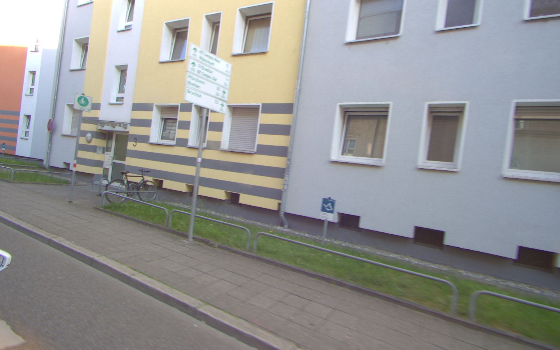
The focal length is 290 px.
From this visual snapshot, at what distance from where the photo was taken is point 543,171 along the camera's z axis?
5.37 metres

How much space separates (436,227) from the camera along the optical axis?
5.79 meters

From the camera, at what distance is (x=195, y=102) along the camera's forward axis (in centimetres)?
528

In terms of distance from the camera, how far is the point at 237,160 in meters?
8.38

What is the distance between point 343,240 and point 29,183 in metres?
11.1

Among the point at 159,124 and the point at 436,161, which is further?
the point at 159,124

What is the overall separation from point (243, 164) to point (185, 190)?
94.5 inches

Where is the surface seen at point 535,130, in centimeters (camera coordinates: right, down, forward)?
(489, -96, 553)

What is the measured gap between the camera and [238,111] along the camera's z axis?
345 inches

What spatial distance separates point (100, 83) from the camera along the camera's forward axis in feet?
38.2

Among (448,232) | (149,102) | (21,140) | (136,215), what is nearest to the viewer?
(448,232)

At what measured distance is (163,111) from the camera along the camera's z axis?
10250 millimetres

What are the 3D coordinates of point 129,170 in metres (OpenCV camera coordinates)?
(-5.54, -0.44, 10.53)

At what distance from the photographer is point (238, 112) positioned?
8782 mm

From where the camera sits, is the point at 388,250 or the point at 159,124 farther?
the point at 159,124

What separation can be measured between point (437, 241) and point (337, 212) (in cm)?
216

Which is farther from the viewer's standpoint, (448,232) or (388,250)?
(388,250)

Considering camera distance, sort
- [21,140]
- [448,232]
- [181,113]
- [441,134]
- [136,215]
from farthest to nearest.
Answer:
[21,140] → [181,113] → [136,215] → [441,134] → [448,232]

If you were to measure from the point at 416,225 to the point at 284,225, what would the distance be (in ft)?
10.6

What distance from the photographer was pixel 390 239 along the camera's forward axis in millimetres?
6346

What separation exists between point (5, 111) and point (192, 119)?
64.0 feet

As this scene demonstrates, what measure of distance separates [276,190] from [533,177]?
17.6 ft

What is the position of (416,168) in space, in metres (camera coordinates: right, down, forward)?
(2.84, -0.29, 6.02)
